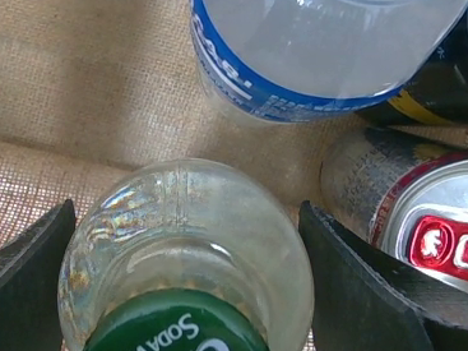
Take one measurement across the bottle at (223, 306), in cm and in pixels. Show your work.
Physical size: about 5.7 cm
Edge pixels: (59, 306), (313, 306)
Size in the image = 313 - 59 = 254 px
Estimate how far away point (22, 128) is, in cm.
26.2
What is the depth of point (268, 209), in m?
0.116
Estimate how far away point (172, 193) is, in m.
0.114
